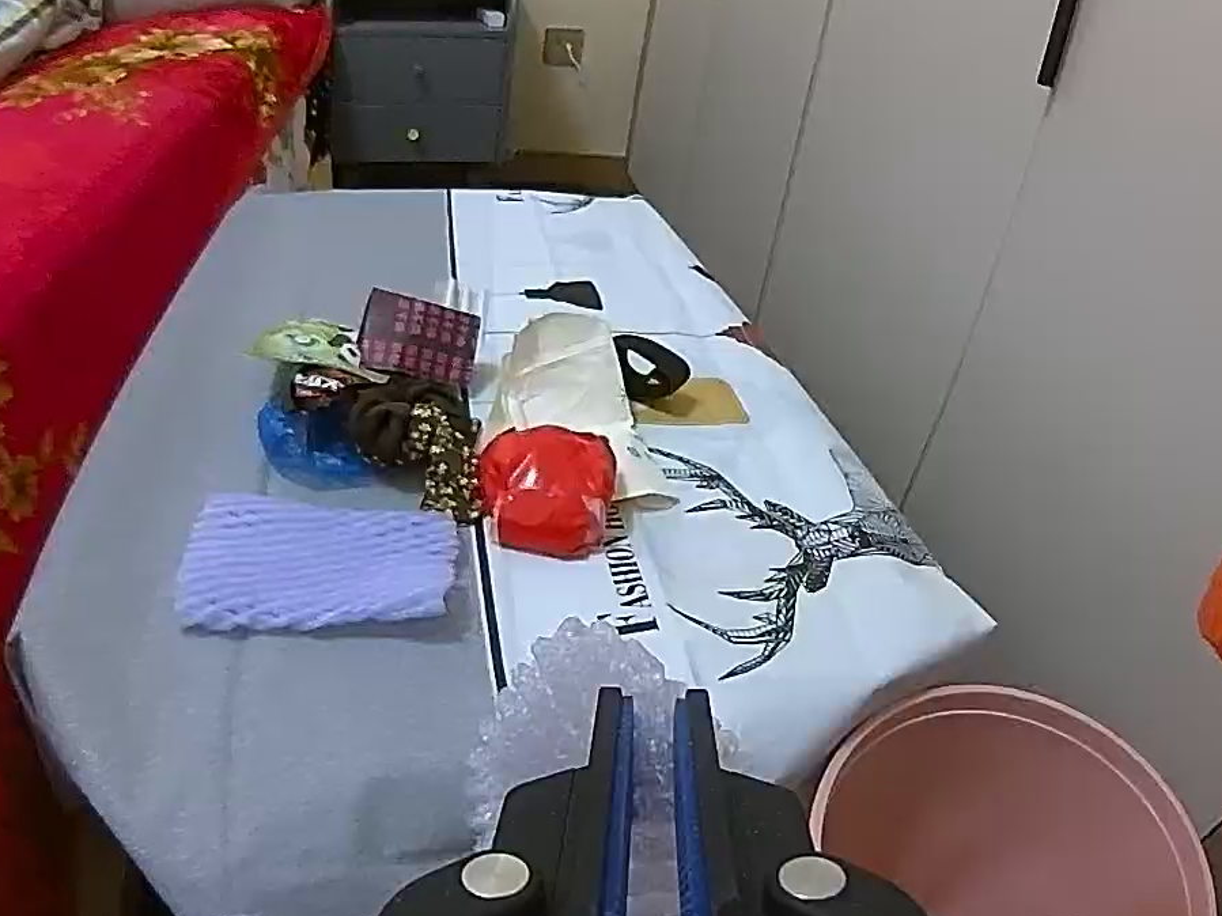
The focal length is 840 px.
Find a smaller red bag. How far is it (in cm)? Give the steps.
Position in the image: (545, 480)
Edge pixels: (479, 477), (610, 501)
Size in the image = sqrt((610 - 479)^2 + (501 - 477)^2) = 133 px
Actual size: about 7.2 cm
Distance from the camera = focal length * actual size / size in the image = 840 * 7.2 / 133 = 45.5 cm
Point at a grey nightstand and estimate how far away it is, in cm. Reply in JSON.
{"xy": [424, 44], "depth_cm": 126.4}
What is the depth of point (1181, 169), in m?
0.437
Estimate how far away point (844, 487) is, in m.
0.533
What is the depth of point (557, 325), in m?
0.521
